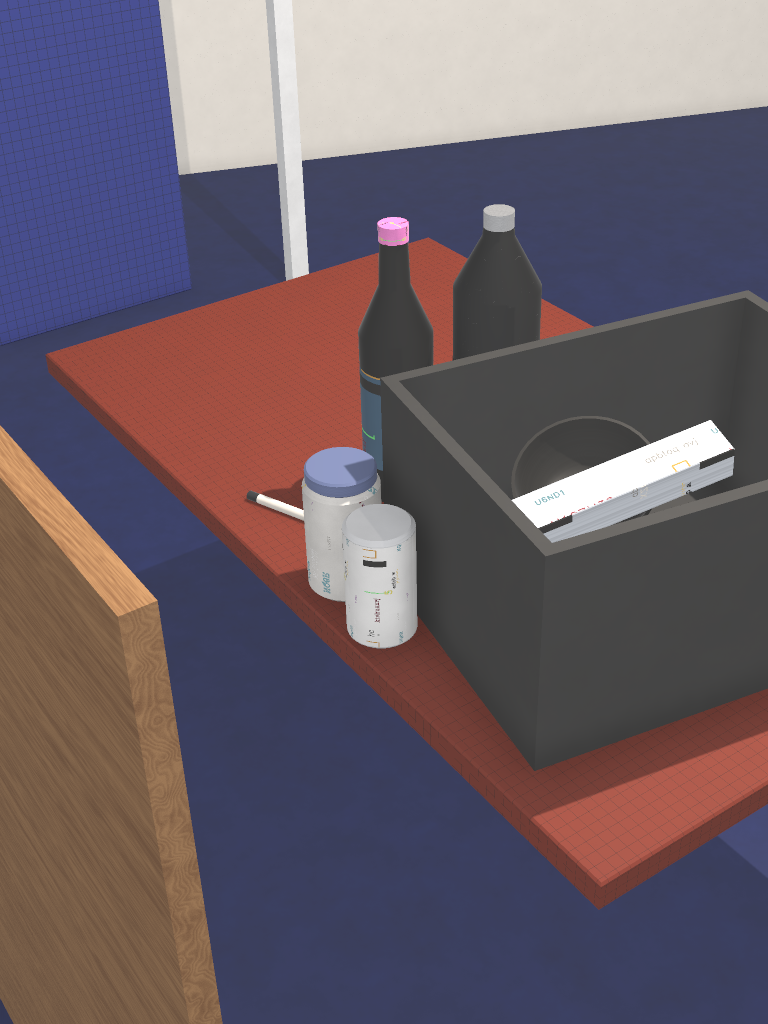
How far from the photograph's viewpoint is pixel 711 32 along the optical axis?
4146mm

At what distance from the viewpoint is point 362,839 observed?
6.094 ft

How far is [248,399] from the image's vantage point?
1.635m

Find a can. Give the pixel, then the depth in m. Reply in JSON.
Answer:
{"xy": [380, 575], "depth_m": 1.195}

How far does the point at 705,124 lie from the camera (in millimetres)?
4205

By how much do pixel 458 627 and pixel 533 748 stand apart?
140 millimetres

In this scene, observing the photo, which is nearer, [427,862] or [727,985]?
[727,985]

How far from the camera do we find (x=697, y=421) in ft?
4.575

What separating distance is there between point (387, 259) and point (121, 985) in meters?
0.708

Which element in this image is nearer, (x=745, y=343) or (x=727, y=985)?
(x=745, y=343)

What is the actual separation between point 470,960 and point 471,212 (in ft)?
7.922

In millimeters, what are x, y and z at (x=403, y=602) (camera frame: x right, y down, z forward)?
(18, 82, 1222)

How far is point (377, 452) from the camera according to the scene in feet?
4.637

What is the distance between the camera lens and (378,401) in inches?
54.19

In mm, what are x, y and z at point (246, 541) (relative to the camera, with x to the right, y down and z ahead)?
(-141, 30, 1393)

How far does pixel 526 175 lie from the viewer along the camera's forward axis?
3.888 metres

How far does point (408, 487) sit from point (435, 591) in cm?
9.7

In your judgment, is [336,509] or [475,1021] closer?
[336,509]
